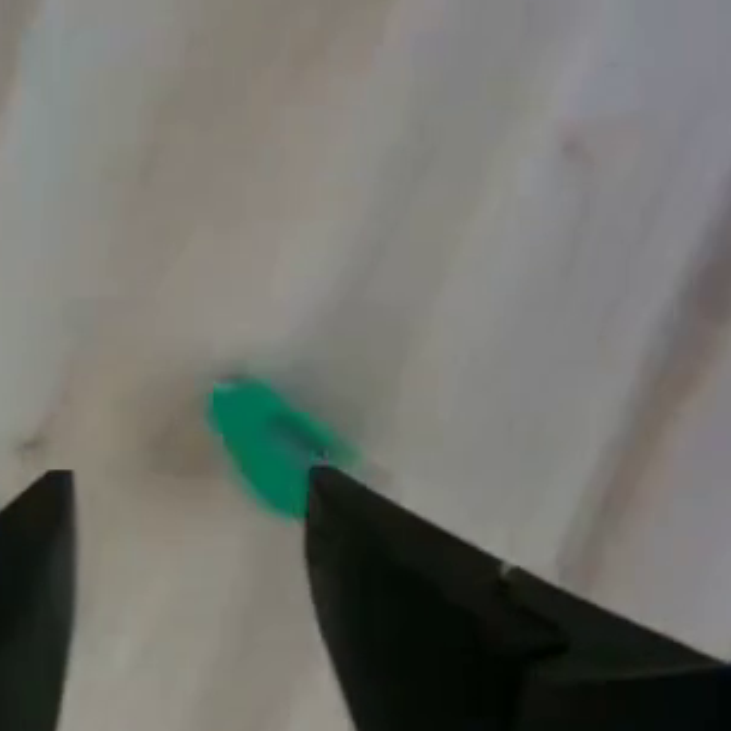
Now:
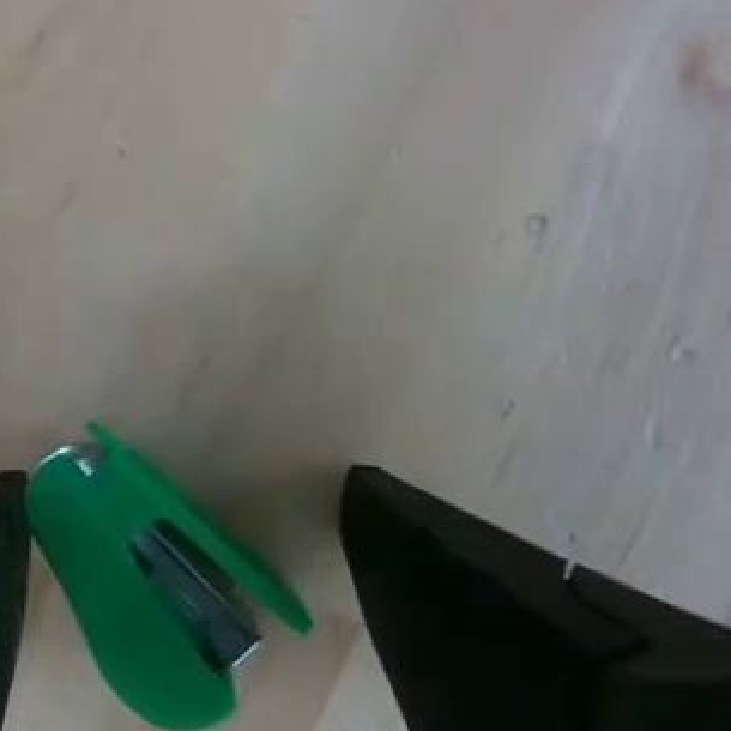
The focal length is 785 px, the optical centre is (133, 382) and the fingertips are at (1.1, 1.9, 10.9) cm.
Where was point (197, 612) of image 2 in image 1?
[299, 459]
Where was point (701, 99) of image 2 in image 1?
[576, 160]
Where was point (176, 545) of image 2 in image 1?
[291, 420]
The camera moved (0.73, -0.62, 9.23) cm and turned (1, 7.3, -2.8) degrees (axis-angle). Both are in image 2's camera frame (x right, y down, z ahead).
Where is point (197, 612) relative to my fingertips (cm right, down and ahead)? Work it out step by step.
Same point in image 1: (299, 459)
Lens distortion: small
Corrected for the turn = (299, 459) rotated by (-1, -7.3, 2.8) degrees = (193, 477)
Disparity in y = 477 − 612 = -135 px
Pixels from centre = 477 − 382 = 95 px
Depth = (focal length × move down − pixels from centre × move ahead) / disparity = (785 × (-0.62) − 95 × 9.23) / (-135) = (-486.7 − 876.85) / (-135) = -1363.55 / (-135) = 10.1 cm
Right of the camera = (x − centre x) × depth / focal length = (197 − 133) × 10.1 / 785 = 0.8 cm
Down from the camera = (y − centre y) × depth / focal length = (612 − 382) × 10.1 / 785 = 3.0 cm
Offset = (right, down, depth) − fingertips = (0.8, 3.0, 10.1) − (1.1, 1.9, 10.9) = (-0.3, 1.1, -0.8) cm
Would closing now pinch that exact spot? yes
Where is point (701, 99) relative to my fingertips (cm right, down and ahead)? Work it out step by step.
Same point in image 1: (576, 160)
Lens distortion: small
Corrected for the turn = (576, 160) rotated by (-1, -7.3, 2.8) degrees = (460, 206)
Disparity in x = 460 − 701 = -241 px
Pixels from centre = 460 − 133 = 327 px
Depth = (focal length × move right − pixels from centre × move ahead) / disparity = (785 × 0.73 − 327 × 9.23) / (-241) = (573.05 − 3018.21) / (-241) = -2445.16 / (-241) = 10.1 cm
Right of the camera = (x − centre x) × depth / focal length = (701 − 133) × 10.1 / 785 = 7.3 cm
Down from the camera = (y − centre y) × depth / focal length = (99 − 382) × 10.1 / 785 = -3.6 cm
Offset = (right, down, depth) − fingertips = (7.3, -3.6, 10.1) − (1.1, 1.9, 10.9) = (6.2, -5.5, -0.8) cm
Would closing now pinch that exact spot? no
